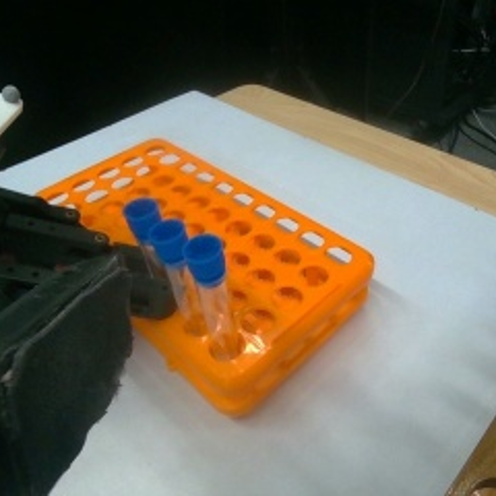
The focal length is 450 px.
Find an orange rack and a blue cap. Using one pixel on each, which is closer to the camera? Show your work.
Orange rack: pixel (300, 271), depth: about 26.9 cm
Blue cap: pixel (203, 251), depth: about 18.5 cm
Compare the depths: 18.5 < 26.9
Closer to the camera: blue cap
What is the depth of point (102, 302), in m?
0.074
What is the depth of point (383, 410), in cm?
25.3
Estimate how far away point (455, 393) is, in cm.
25.8
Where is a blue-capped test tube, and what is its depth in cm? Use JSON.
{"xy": [168, 238], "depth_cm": 19.4}
